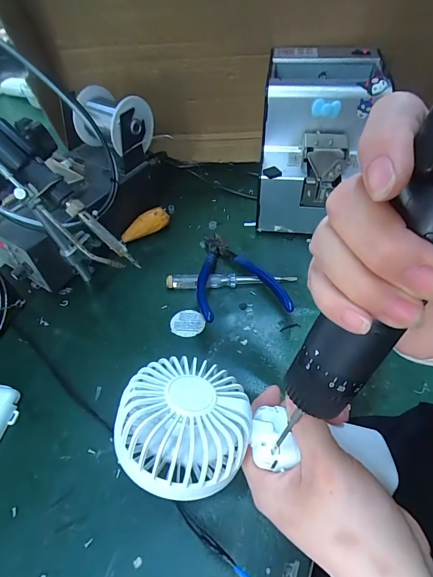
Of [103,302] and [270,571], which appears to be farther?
[103,302]

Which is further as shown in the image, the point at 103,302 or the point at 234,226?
the point at 234,226

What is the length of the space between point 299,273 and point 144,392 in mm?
225

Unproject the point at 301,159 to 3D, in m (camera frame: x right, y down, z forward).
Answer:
(0.093, -0.141, 0.376)

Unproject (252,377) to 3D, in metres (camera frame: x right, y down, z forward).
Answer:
(0.032, 0.079, 0.305)

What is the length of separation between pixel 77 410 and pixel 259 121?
0.451 meters

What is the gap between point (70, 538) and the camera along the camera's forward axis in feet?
0.786

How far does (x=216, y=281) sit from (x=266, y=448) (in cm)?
19.2

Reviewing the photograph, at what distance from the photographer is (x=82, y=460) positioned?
27.3 centimetres

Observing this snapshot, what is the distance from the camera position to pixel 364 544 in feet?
0.574

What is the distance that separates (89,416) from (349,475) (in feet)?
0.690

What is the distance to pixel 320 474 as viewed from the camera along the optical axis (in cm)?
19.5

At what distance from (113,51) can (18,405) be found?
0.408 metres

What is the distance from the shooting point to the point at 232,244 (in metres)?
0.410

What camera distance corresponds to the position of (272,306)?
35.8cm

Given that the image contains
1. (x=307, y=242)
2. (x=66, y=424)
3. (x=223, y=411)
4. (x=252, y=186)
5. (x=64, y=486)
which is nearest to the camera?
(x=223, y=411)

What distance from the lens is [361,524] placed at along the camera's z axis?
17.7cm

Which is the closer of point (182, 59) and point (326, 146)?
point (326, 146)

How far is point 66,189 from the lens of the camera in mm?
248

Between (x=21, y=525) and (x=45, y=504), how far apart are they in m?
0.018

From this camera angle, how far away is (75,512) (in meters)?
0.250

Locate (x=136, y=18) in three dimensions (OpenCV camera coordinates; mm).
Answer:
(-96, -322, 410)

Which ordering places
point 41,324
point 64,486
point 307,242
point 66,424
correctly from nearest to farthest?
point 64,486, point 66,424, point 41,324, point 307,242
